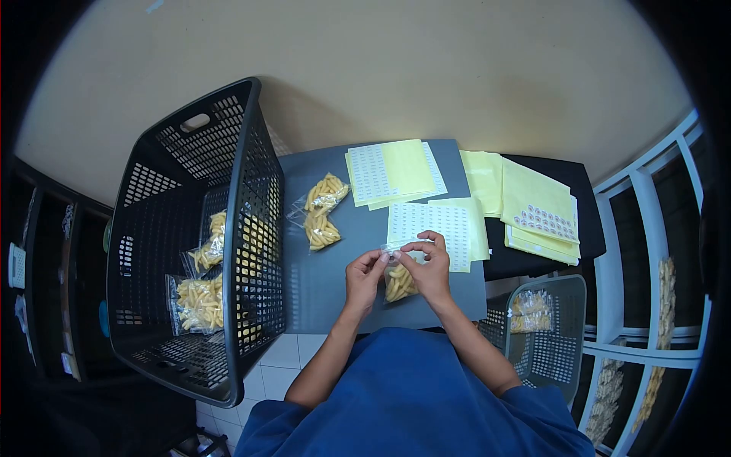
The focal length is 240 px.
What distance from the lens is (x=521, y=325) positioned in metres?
0.791

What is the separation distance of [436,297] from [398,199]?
0.284 meters

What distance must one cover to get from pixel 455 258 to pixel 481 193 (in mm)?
237

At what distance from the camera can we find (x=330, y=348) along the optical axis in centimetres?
38.8

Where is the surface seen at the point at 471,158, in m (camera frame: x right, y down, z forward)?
(0.342, -0.260, 0.634)

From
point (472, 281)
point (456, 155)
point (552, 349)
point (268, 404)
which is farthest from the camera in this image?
point (552, 349)

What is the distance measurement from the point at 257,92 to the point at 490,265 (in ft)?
2.239

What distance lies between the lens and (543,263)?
0.586 metres

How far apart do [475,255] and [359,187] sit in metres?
0.338

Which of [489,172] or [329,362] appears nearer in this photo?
[329,362]

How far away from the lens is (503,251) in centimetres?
57.9

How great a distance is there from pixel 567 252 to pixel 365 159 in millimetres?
707

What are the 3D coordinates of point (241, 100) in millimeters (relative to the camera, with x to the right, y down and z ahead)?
(-245, -289, 369)

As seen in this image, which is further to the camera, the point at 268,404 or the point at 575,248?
the point at 575,248

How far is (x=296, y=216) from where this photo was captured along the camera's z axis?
22.13 inches

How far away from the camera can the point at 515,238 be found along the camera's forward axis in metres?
0.567

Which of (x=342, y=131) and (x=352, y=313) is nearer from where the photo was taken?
(x=352, y=313)

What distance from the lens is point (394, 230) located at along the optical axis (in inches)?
21.79

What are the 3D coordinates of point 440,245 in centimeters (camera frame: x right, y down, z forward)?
(15.0, 0.6, 42.6)

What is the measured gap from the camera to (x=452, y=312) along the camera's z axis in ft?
1.191

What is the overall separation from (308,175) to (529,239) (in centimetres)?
66.7

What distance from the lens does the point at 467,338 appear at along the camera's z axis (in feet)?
1.134

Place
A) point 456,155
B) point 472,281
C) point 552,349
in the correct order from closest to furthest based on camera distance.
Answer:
point 472,281 < point 456,155 < point 552,349
